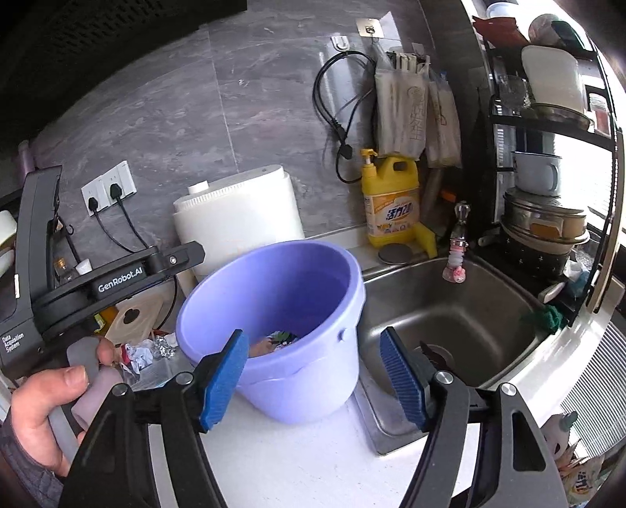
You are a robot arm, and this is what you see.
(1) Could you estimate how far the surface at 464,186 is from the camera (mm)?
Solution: 497 millimeters
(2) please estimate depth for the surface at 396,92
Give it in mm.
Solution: 406 millimeters
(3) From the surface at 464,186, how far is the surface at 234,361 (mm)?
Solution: 629 millimeters
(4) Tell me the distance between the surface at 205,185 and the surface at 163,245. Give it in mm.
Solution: 266 millimeters
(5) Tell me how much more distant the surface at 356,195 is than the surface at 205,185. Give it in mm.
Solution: 211 millimeters
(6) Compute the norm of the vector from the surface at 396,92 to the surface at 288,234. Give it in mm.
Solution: 406 millimeters
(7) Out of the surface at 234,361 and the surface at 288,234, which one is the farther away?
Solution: the surface at 288,234
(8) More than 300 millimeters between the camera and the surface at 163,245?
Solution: yes
